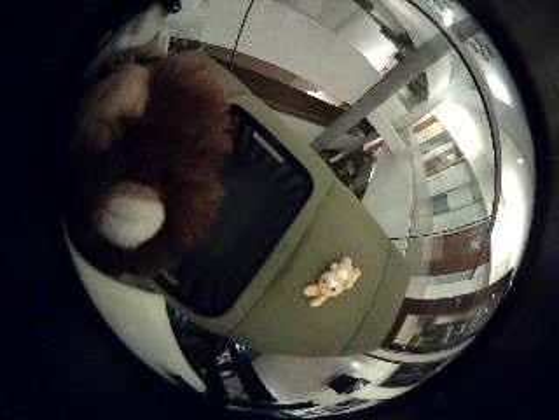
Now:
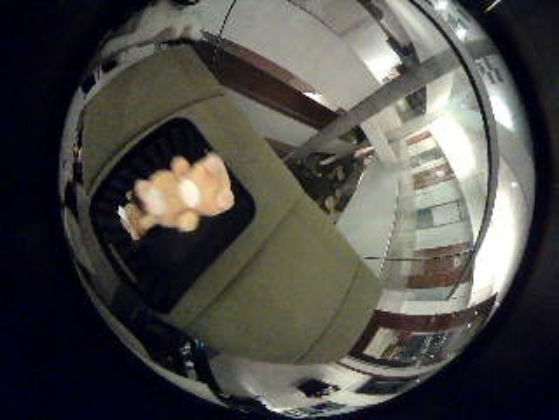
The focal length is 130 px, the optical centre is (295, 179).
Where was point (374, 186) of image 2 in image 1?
[387, 176]
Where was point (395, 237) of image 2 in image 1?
[414, 224]
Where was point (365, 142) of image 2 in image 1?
[374, 133]
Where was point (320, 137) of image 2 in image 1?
[328, 134]
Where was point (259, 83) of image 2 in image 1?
[262, 87]
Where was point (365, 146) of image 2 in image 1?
[374, 137]
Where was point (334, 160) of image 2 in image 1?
[344, 155]
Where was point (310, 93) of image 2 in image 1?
[312, 91]
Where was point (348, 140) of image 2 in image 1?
[356, 134]
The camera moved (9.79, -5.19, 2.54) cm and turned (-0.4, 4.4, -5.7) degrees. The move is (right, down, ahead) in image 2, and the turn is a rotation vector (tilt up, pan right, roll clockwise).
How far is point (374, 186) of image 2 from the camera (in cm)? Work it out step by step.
Match in image 1: (387, 176)
Lens distortion: too large to triangulate
Estimated depth: about 388.4 cm
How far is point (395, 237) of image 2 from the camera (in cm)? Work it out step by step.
Match in image 1: (414, 224)
Lens distortion: too large to triangulate
Estimated depth: about 216.6 cm
